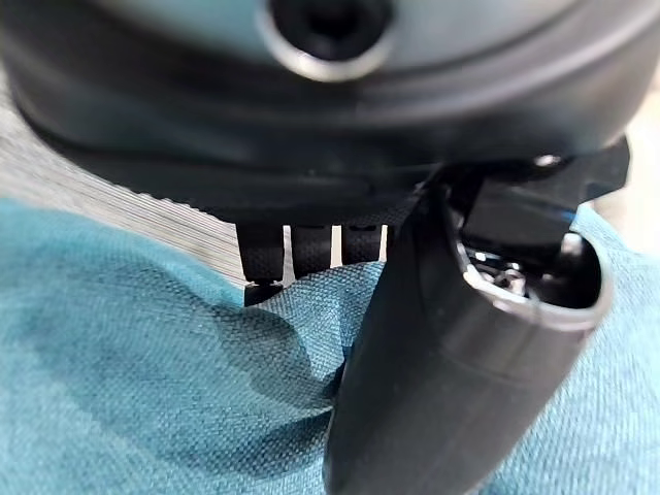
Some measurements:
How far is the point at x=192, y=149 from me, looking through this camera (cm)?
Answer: About 5.6 cm.
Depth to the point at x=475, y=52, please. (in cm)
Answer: About 4.5 cm.
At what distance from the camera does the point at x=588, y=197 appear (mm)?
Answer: About 62 mm.
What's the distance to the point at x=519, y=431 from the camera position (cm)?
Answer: About 6.5 cm.
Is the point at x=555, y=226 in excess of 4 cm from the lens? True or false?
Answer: True.
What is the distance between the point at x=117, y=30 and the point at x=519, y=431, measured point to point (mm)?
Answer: About 100 mm.
